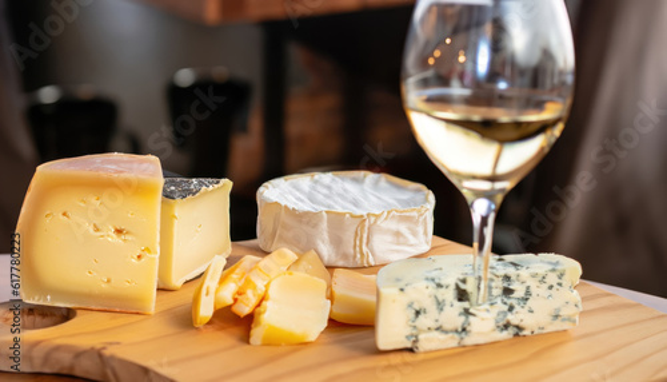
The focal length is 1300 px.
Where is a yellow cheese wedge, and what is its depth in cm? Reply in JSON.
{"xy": [92, 233], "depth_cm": 83.3}
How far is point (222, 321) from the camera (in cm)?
81.4
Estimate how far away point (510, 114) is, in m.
0.672
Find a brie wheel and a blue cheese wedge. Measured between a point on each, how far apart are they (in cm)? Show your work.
Brie wheel: at (346, 217), depth ~ 90.7 cm
Blue cheese wedge: at (450, 291), depth ~ 77.9 cm
Difference across the image ~ 7.5 cm
Depth difference = 90.7 - 77.9 = 12.8 cm
Total distance = sqrt(difference across the image**2 + depth difference**2) = sqrt(7.5**2 + 12.8**2) = 14.8 cm
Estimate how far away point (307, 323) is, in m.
0.782
